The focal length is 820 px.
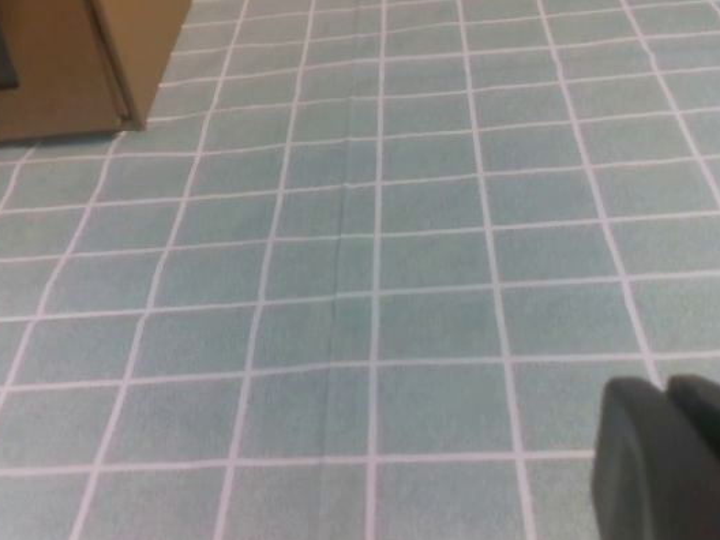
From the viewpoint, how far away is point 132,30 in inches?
17.15

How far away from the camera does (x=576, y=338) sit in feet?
0.980

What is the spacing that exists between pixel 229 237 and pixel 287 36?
0.197m

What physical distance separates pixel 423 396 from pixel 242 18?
34.1 cm

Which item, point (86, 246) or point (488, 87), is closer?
point (86, 246)

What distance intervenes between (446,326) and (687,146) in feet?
0.514

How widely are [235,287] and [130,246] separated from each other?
61 millimetres

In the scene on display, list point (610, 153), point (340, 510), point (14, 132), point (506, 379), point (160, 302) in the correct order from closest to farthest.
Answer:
point (340, 510) < point (506, 379) < point (160, 302) < point (610, 153) < point (14, 132)

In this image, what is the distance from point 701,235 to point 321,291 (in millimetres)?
153

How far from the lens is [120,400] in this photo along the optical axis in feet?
0.978

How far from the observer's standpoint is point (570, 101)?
0.420 metres

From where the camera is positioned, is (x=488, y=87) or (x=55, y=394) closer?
(x=55, y=394)

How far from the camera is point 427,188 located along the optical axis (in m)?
0.377

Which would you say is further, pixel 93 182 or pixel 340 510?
pixel 93 182

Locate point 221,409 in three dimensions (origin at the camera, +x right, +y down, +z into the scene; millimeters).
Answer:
(-49, 50, 289)

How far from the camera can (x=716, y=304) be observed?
30.5cm

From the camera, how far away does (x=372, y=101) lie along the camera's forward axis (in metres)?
0.441

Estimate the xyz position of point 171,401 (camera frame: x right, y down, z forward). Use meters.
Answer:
(-0.068, 0.048, 0.295)

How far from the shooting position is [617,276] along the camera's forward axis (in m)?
0.321

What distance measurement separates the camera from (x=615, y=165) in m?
0.376

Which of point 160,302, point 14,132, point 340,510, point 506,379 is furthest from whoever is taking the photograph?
point 14,132

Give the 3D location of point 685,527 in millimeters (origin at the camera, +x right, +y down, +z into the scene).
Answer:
(28, 22, 71)

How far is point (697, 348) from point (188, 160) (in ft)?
0.831
